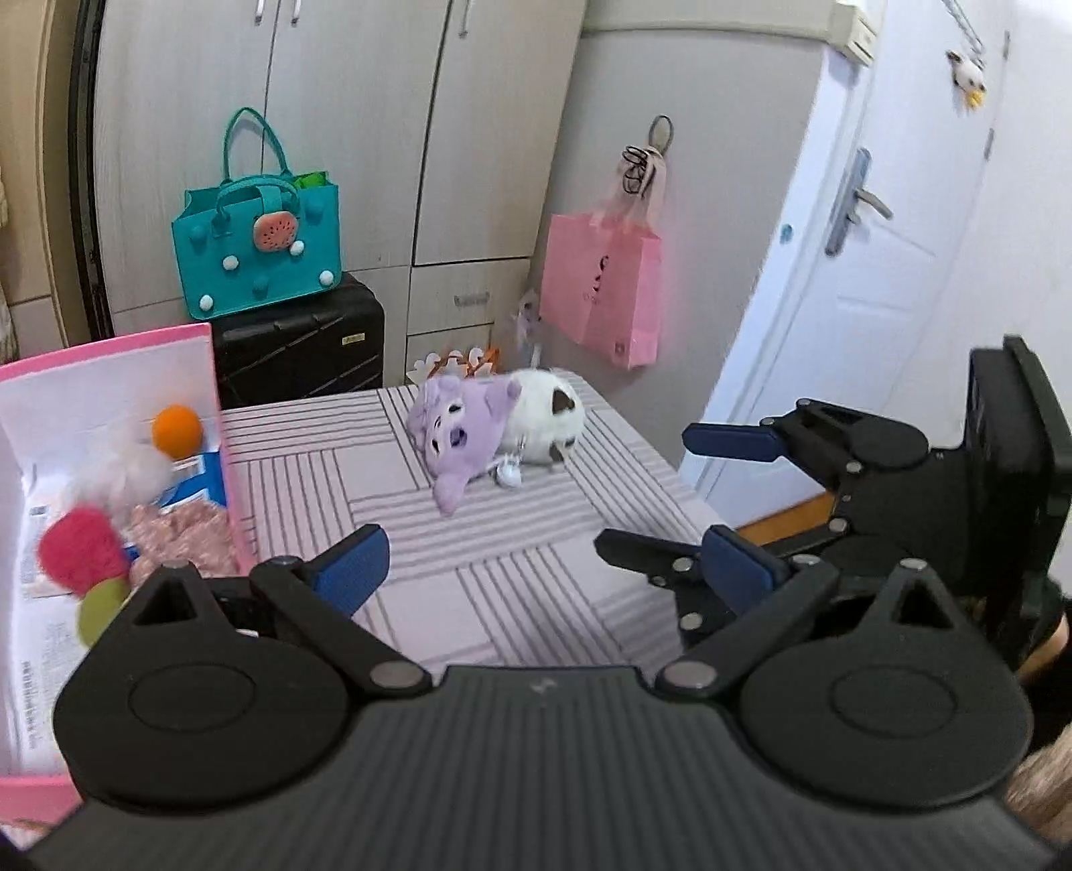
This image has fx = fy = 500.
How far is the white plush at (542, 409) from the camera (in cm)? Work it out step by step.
Physical size ≈ 7.5 cm
Edges: (540, 464), (544, 369)
Size in the image = √((544 − 540)² + (464 − 369)²) = 95 px
Distance = focal length × physical size / size in the image = 500 × 7.5 / 95 = 39.5 cm
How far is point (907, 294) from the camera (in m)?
1.04
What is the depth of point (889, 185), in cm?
76.0
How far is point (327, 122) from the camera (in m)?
0.80
